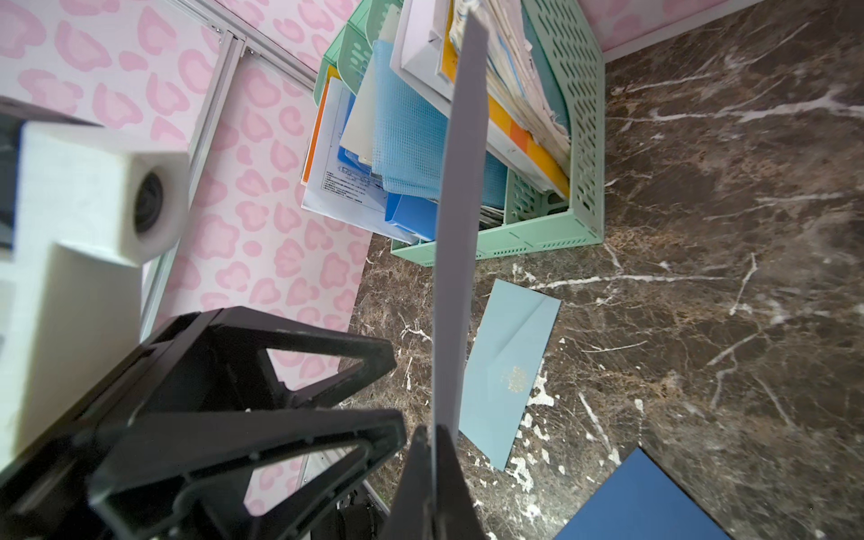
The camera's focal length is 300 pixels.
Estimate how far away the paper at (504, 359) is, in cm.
40.2
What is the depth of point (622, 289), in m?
0.343
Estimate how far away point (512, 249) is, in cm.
44.0
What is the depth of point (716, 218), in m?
0.296
